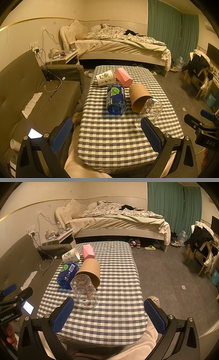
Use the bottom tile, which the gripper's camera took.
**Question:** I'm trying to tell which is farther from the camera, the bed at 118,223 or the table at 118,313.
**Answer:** the bed

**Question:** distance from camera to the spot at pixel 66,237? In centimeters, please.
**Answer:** approximately 108.2 centimeters

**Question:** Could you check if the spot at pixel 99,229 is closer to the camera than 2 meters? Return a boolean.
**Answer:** true

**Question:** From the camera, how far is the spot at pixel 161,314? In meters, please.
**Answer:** approximately 0.065 meters

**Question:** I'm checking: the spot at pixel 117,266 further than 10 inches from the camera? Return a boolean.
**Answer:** true

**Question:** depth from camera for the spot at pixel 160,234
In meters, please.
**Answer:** approximately 1.173 meters

